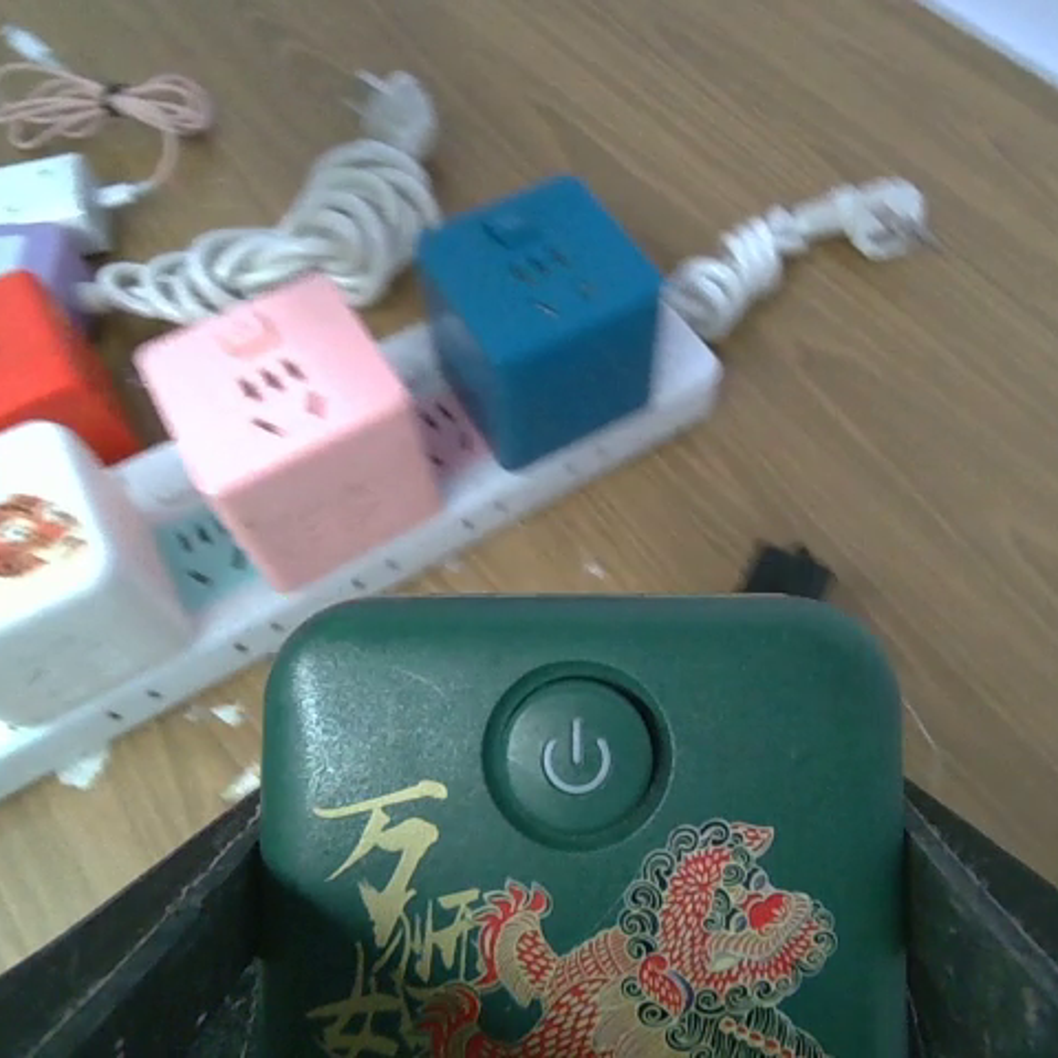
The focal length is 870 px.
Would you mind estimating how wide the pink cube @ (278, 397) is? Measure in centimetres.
I'd estimate 5.9 centimeters.
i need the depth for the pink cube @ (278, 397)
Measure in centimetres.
It's about 23.0 centimeters away.
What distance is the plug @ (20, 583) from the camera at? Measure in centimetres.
The plug @ (20, 583) sits about 20.7 centimeters away.
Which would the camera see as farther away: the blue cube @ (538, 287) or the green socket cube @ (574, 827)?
The blue cube, by depth.
